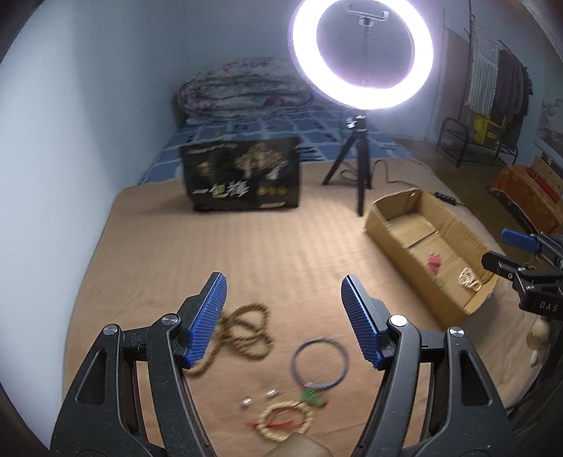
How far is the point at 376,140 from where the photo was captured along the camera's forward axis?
2.647ft

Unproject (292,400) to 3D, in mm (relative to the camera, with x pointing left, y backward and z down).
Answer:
(-12, -190, 210)

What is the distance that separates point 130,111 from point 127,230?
0.419 m

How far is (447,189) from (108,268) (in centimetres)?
89.5

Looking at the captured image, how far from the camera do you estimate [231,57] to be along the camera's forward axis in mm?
1084

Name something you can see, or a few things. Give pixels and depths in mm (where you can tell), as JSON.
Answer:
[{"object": "blue hoop", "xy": [319, 361]}, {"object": "pale bead bracelet", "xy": [285, 420]}, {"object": "black bag", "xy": [240, 174], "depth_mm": 404}, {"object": "dark bead necklace", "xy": [243, 337]}, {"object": "tan bedspread", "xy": [281, 246], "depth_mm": 371}, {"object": "glowing ring light", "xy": [362, 52]}]

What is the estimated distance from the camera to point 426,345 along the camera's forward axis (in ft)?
0.197

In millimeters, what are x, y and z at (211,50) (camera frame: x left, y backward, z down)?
(460, -1022, -1108)

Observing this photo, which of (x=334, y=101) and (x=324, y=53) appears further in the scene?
(x=334, y=101)

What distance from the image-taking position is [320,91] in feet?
1.077

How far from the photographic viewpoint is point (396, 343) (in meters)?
0.064

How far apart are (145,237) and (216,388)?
32.0 centimetres

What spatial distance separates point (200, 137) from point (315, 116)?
0.592 m

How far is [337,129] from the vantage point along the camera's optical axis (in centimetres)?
88.6

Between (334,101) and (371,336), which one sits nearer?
(371,336)

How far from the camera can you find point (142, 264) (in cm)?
32.9

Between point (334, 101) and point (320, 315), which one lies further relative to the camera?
point (334, 101)

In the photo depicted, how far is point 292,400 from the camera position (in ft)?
0.623
